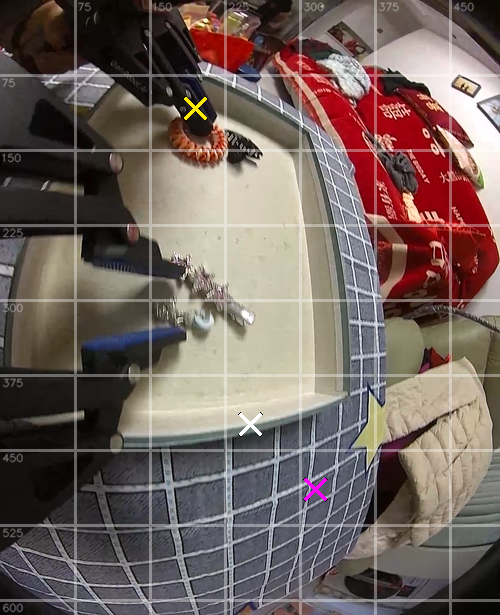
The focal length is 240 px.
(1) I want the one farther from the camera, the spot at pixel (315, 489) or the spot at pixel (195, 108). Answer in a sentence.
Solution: The spot at pixel (315, 489) is deeper.
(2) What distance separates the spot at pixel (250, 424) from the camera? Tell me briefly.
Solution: About 11.6 centimetres.
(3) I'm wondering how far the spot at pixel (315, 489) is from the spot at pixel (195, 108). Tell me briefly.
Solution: About 35.6 centimetres apart.
